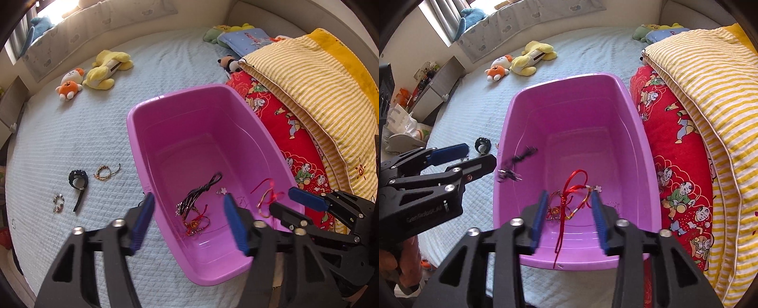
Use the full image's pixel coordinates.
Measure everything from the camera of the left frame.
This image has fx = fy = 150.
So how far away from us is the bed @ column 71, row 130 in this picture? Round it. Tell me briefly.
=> It's about 0.43 meters away.
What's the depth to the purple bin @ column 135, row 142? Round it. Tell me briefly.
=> Its depth is about 0.23 meters.
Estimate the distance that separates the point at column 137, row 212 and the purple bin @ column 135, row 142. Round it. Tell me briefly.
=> Close to 0.17 meters.
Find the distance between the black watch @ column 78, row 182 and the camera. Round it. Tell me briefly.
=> The black watch @ column 78, row 182 sits about 0.37 meters away.
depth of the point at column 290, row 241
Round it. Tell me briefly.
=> Maybe 0.06 meters.
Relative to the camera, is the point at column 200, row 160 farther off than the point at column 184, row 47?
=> nope
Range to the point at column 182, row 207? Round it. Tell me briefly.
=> Approximately 0.37 meters.
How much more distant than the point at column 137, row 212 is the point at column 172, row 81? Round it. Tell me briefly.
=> Roughly 0.45 meters.
